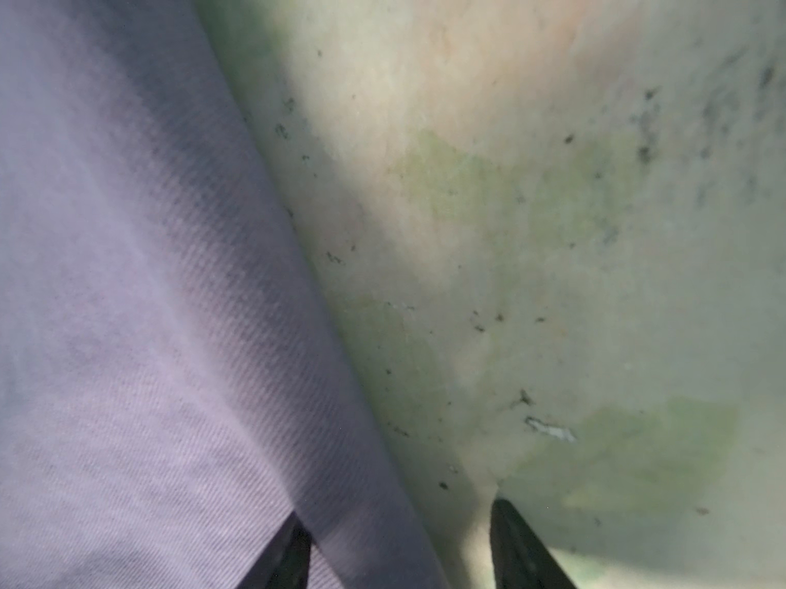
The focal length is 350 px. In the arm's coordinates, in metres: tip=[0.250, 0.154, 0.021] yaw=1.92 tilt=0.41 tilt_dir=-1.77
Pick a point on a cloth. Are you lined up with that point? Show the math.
Cloth: at (129, 399)
Where the gripper would land: (391, 519)
Error right in the image ≈ -0.072 m
Error up in the image ≈ 0.028 m
Image right, in the arm's axes = (cos(yaw), sin(yaw)) = (cos(1.92), sin(1.92)) = (-0.342, 0.940)
Image up, in the arm's axes = (-sin(yaw), cos(yaw)) = (-0.940, -0.342)
Move = error right × image right + error up × image up = -0.072 × (-0.342, 0.940) + 0.028 × (-0.940, -0.342) = (-0.002, -0.077) m
Goal = tip + move = (0.250, 0.154) + (-0.002, -0.077) = (0.248, 0.077) m
Distance to move = √((-0.002)² + (-0.077)²) = 0.077 m
Lined up (within 0.02 m)? 0.077 ≥ 0.02, so no
